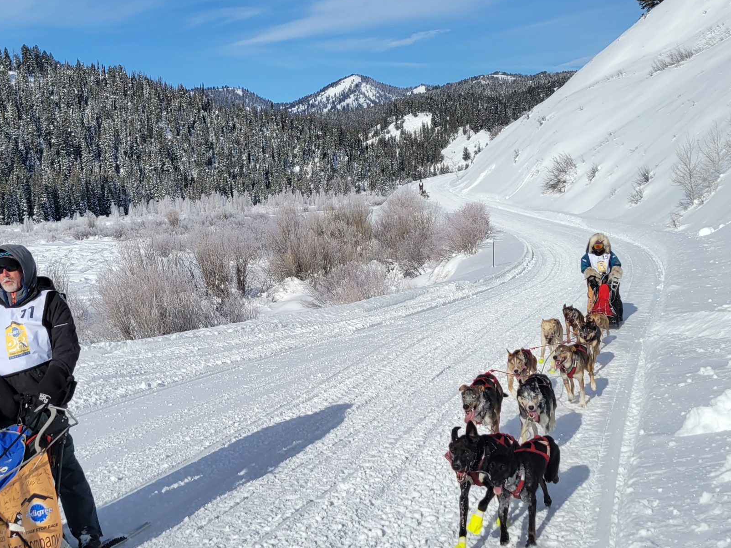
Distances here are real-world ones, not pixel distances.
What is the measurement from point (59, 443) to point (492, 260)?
19022 millimetres

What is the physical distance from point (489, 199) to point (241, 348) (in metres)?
47.9

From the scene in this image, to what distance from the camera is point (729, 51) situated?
4251 cm

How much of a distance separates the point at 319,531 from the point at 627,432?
3294 millimetres

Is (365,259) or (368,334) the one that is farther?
(365,259)

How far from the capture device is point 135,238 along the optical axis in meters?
18.9

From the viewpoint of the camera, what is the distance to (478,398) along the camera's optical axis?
5.65m

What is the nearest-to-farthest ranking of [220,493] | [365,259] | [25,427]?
[25,427], [220,493], [365,259]

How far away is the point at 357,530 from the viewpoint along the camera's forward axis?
4532 mm

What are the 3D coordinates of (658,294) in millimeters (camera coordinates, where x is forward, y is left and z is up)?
(13620, -5803, -430)

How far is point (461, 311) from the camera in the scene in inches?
523

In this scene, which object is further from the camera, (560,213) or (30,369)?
(560,213)

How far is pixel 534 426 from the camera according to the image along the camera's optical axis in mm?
6318

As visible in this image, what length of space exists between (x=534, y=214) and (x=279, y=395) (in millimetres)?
35806

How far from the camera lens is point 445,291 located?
1581 cm

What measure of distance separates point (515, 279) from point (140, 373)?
11095 mm

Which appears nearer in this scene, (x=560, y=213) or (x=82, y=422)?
(x=82, y=422)

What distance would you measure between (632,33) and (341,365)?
70.5 metres

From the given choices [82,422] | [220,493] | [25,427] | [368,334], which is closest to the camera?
[25,427]

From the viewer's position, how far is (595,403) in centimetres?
744

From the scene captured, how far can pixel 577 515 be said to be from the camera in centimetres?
469

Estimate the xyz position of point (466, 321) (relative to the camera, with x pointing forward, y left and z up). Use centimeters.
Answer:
(1219, -183, -88)

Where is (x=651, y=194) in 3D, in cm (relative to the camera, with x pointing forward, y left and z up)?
(3440, -1418, 391)
